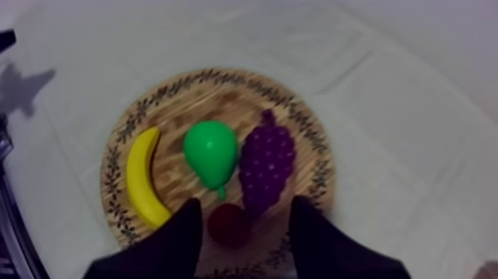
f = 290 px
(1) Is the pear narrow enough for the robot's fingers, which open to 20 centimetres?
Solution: yes
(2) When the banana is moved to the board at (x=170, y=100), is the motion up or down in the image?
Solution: up
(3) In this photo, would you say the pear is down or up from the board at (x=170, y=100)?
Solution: down
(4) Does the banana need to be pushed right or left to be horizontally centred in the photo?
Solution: right
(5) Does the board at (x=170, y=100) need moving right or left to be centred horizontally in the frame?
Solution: right
